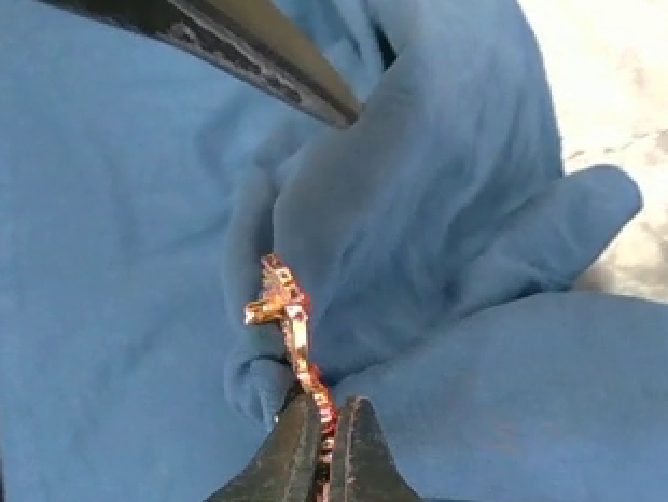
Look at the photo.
> which one closer to camera, point (89, 436) or point (313, 470)?
point (313, 470)
> Where along the depth axis is point (658, 59), counting from the camera in centimeters?
36.6
> Work out how far point (39, 451) is from the camera's viewpoint. I need it in centimeters.
38.0
> What's the distance to point (494, 235) from the camera position in centimeters?
27.0
> which one is more distant point (339, 492) or point (203, 197)
point (203, 197)
> What's the length of the vector from point (313, 470) to point (203, 197) in centimeters?
29.8
